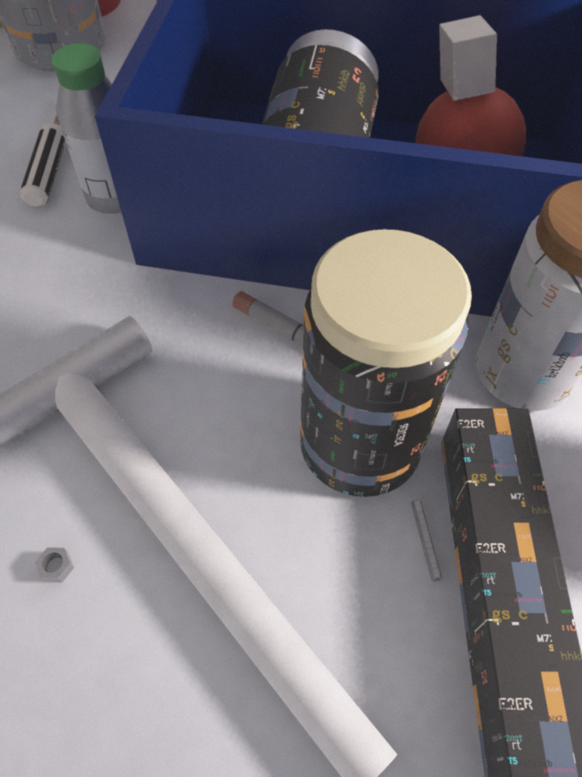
the nut at column 48, row 558 how wide
Use meters.

Best guess: 0.018 m.

gripper aperture needed for the jar at column 378, row 357, in meters?

Somewhere near 0.067 m.

What depth does the camera see the bottle at column 80, row 122 at, in meters?

Depth: 0.435 m.

Give the depth of the driver bit at column 426, row 541 relative to the camera. Use meters.

The camera is 0.361 m from the driver bit at column 426, row 541.

Please tell me whether the jar at column 378, row 357 or the nut at column 48, row 558 is farther from the camera.

The nut, by depth.

